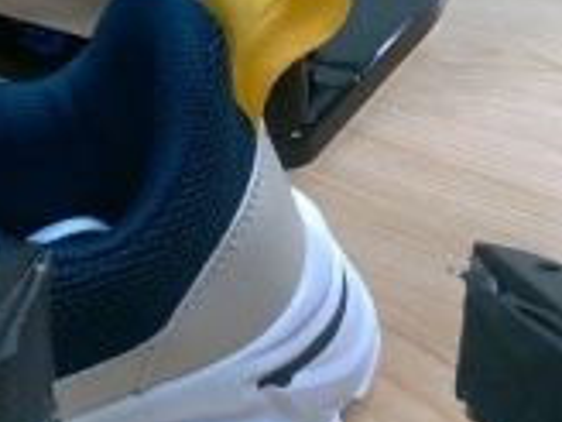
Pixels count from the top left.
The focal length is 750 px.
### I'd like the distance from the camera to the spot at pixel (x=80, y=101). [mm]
166

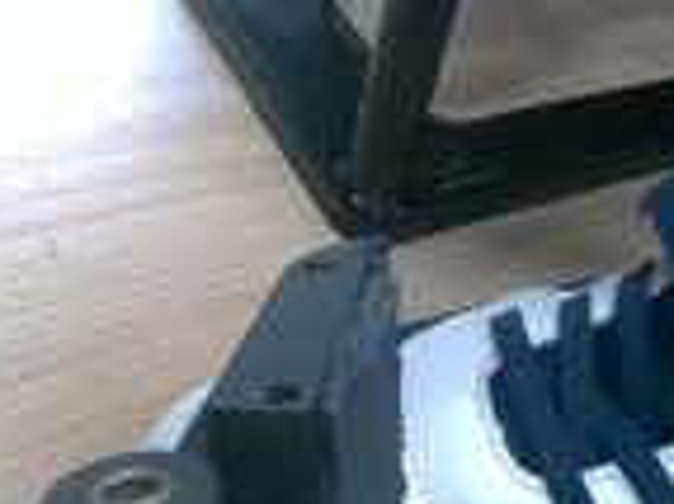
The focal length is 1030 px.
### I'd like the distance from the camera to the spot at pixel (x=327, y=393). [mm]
80

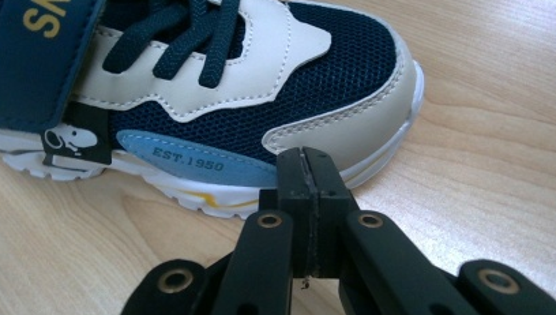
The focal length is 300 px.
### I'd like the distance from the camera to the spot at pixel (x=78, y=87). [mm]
91

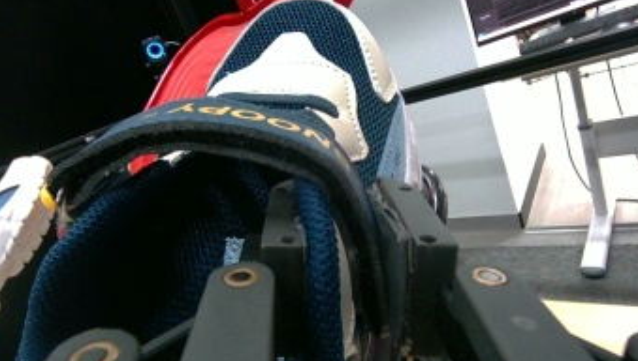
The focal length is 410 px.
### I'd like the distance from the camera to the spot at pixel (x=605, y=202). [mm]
1567

